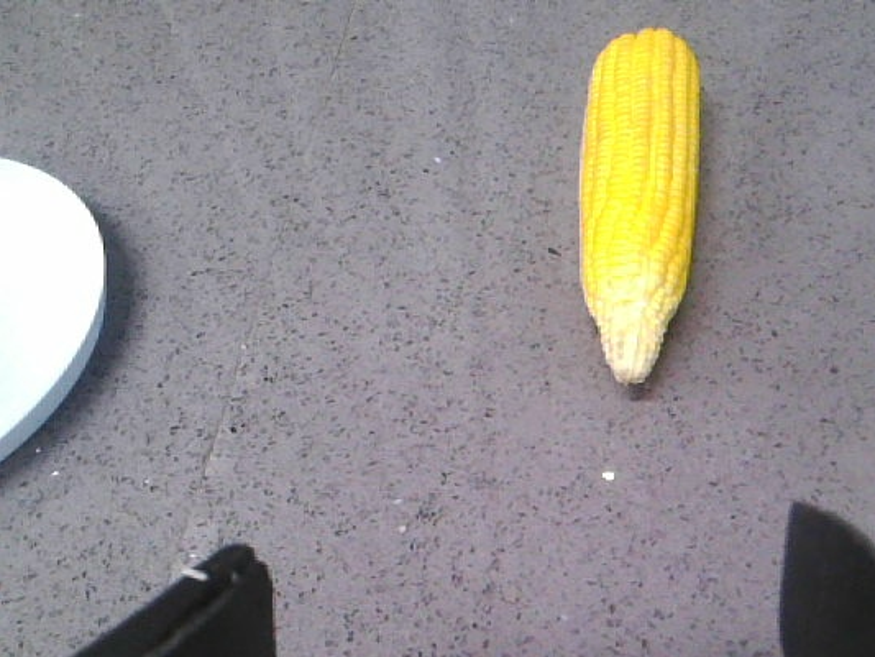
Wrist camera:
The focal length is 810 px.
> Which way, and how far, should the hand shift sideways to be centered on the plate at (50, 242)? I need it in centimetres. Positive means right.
-20.4
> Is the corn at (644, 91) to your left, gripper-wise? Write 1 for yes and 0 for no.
0
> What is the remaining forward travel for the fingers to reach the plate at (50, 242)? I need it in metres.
0.246
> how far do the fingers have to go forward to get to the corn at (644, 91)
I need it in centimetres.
26.7
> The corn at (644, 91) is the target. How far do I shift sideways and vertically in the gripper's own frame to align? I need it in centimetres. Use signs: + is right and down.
[4.9, -6.3]
